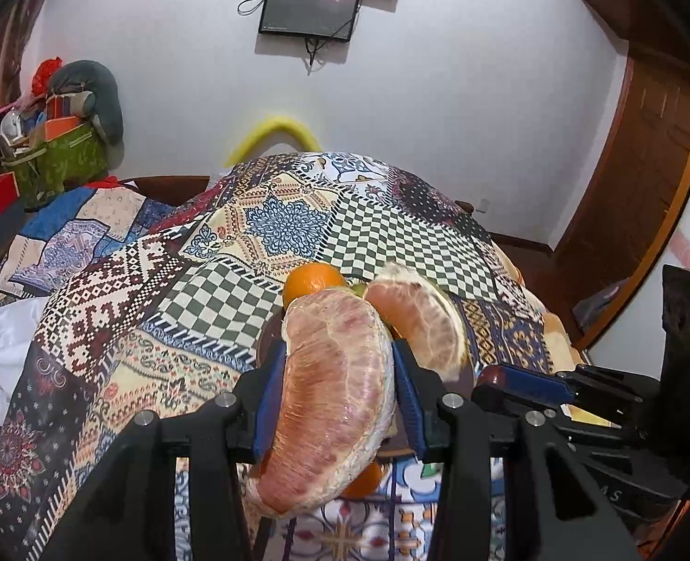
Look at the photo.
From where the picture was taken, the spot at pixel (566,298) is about 1.512 meters away.
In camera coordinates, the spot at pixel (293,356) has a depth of 0.109 meters.
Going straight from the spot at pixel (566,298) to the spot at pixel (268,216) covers 1.981 meters.
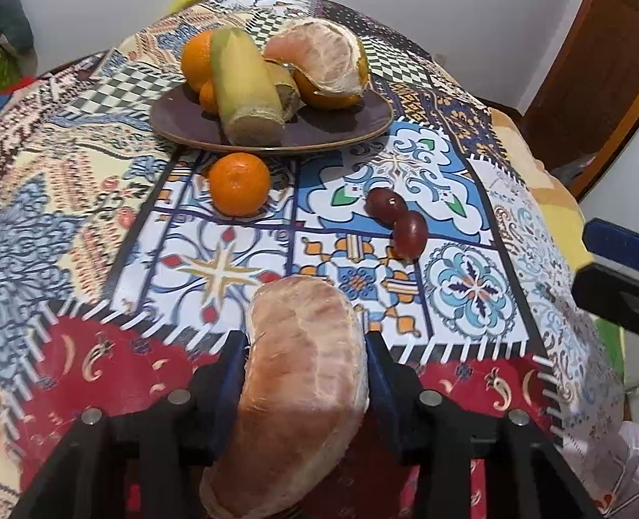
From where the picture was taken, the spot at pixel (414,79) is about 0.342 meters away.
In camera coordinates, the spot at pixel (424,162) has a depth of 0.210 meters.
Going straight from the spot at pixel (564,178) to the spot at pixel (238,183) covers 1.786 meters.
